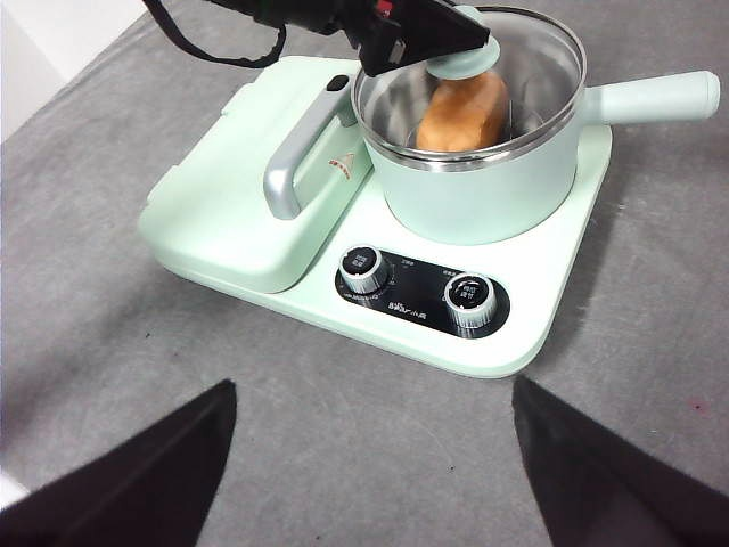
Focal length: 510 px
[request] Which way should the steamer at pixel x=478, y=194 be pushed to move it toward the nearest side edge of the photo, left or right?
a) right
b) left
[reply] a
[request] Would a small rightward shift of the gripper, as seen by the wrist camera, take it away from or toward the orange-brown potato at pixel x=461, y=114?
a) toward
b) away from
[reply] a
